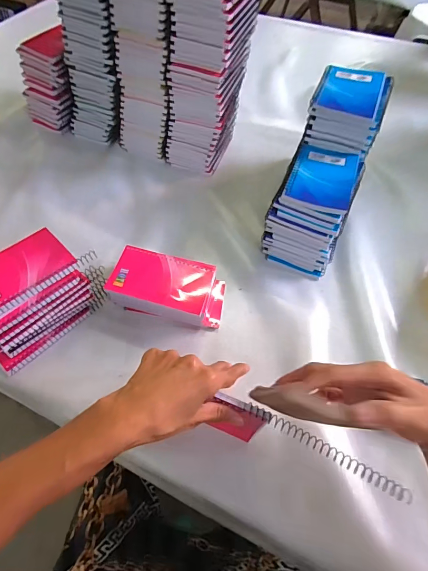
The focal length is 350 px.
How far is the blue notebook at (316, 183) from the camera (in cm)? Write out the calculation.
Endpoints: (288, 175), (357, 189)
Real span ≈ 9.7 cm
Span in pixels = sqrt((357 - 288)^2 + (189 - 175)^2) = 70 px
Distance from the camera = focal length * real span / span in pixels = 350 * 9.7 / 70 = 48.5 cm
